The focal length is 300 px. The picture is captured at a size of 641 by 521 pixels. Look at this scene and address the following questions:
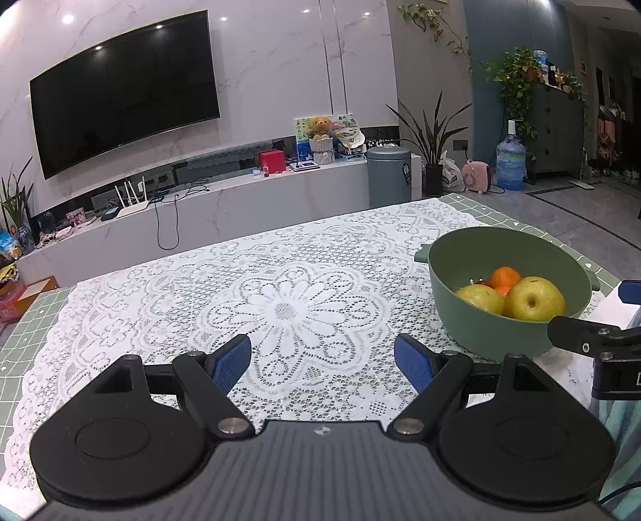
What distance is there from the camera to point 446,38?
1.638m

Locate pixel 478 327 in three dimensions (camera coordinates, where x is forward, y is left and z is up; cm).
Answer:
(23.3, -13.6, -5.2)

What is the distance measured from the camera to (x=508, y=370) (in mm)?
77

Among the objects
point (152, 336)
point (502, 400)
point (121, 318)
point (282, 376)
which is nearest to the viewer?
point (502, 400)

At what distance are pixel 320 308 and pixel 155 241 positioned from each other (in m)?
1.433

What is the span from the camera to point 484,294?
26.6cm

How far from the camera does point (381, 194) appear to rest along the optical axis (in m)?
1.596

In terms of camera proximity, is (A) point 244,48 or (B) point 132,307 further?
(A) point 244,48

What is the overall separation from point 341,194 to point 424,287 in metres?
1.385

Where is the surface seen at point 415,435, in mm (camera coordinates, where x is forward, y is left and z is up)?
(57, -21, -37)

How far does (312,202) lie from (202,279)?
4.151 feet

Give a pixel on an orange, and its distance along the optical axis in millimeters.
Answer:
(506,277), 323 millimeters

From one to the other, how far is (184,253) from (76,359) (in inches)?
12.47

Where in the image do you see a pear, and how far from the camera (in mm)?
(535, 299), 209 mm

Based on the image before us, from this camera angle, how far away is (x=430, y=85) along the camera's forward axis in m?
1.794

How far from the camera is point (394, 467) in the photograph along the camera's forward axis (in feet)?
0.155

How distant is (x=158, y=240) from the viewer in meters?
1.464

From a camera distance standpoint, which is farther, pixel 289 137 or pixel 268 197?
pixel 289 137

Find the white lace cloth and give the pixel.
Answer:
[288, 308]

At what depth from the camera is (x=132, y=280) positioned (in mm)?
502
